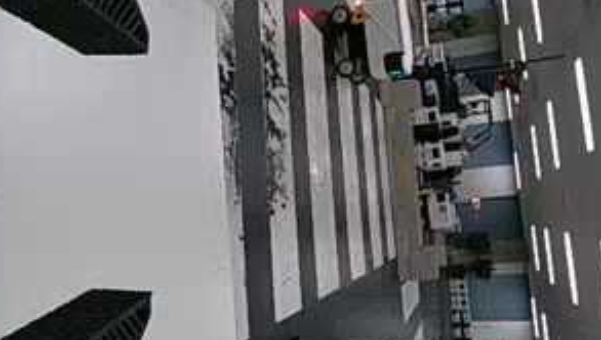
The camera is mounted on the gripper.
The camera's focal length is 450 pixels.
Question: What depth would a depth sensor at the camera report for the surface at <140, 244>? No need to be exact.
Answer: Around 53 centimeters.

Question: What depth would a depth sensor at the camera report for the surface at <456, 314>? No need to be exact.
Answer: Around 1399 centimeters.

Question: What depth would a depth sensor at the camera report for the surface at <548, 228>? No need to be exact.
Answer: Around 937 centimeters.

